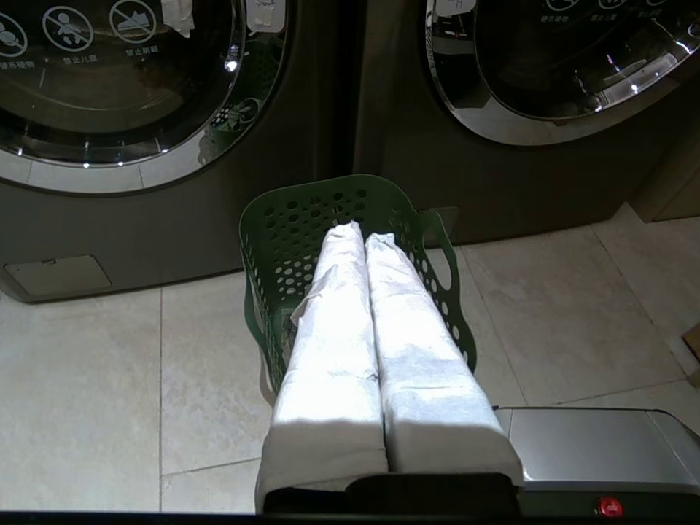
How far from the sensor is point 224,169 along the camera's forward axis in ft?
2.57

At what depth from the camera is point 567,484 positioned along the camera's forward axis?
0.58m

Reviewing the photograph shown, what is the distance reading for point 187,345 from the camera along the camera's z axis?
91.5 cm

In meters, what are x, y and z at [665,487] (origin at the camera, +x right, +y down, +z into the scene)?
(0.384, 0.275, 0.591)

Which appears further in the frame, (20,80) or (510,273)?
(510,273)

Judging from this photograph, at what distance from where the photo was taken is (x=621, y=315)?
1.03 metres

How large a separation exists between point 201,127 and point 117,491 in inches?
24.05

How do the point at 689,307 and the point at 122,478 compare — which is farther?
the point at 689,307

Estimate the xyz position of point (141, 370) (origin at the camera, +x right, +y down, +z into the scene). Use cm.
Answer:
(-40.1, 20.8, 87.8)

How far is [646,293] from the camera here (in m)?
1.07

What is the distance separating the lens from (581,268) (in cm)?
109.9

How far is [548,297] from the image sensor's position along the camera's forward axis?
1049 mm

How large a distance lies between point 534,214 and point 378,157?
0.43m

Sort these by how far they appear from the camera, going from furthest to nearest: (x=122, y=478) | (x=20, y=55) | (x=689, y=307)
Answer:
1. (x=689, y=307)
2. (x=122, y=478)
3. (x=20, y=55)

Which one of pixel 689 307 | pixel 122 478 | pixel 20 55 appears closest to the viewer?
pixel 20 55

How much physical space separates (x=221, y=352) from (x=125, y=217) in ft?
1.03

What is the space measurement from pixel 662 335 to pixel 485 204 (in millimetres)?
460

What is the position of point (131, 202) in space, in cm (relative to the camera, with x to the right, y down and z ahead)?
(-36.8, -10.2, 77.1)

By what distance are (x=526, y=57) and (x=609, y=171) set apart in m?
0.41

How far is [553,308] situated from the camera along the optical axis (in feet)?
3.39

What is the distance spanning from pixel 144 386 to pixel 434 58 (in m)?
0.75

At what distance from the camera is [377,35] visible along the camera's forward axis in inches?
26.02

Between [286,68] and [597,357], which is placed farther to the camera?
[597,357]
